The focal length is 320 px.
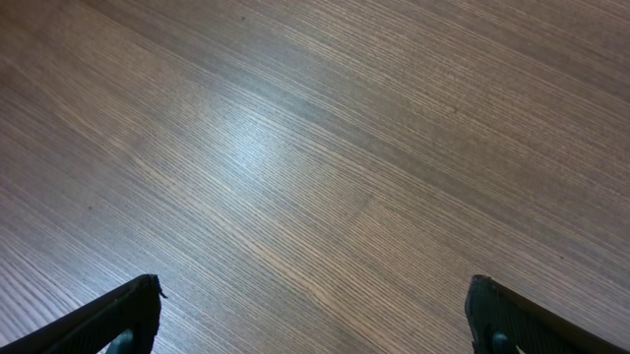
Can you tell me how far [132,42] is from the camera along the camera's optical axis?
1.031 ft

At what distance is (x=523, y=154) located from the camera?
268mm

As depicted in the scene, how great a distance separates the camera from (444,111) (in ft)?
0.92

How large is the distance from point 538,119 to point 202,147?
0.974 feet

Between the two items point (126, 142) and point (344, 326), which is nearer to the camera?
point (344, 326)

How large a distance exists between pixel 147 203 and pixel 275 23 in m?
0.21

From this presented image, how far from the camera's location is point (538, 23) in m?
0.28

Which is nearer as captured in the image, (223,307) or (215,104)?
(223,307)

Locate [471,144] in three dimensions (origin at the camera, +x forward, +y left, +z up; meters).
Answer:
(0.273, -0.133, 0.029)

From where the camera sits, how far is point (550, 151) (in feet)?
0.88

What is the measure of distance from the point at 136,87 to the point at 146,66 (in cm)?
2.3

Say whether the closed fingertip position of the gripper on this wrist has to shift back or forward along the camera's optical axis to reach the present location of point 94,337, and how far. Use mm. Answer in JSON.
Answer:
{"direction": "back", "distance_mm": 28}

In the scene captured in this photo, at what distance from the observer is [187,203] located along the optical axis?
0.29 meters

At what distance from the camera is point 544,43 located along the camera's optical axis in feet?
0.92

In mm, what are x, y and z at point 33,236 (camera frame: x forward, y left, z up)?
(294, 262, -54)

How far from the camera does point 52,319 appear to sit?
11.06 inches

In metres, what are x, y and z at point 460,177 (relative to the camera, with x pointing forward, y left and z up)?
(0.270, -0.122, 0.000)

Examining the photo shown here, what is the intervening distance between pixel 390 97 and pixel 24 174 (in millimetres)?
354

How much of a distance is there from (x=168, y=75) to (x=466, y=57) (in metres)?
0.28

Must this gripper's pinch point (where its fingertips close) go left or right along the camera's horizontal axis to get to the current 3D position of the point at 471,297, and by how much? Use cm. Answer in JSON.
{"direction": "right", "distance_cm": 4.7}

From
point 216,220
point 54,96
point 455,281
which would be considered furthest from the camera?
point 54,96

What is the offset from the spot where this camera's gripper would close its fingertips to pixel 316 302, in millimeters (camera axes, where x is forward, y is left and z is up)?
(170, -1, -70)

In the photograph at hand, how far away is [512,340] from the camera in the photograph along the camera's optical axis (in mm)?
75

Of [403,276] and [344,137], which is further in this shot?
[344,137]

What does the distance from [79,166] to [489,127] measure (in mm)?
377

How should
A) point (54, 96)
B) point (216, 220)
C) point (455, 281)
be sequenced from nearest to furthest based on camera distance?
point (455, 281) → point (216, 220) → point (54, 96)

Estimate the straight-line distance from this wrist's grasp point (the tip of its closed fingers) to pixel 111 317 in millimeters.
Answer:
51
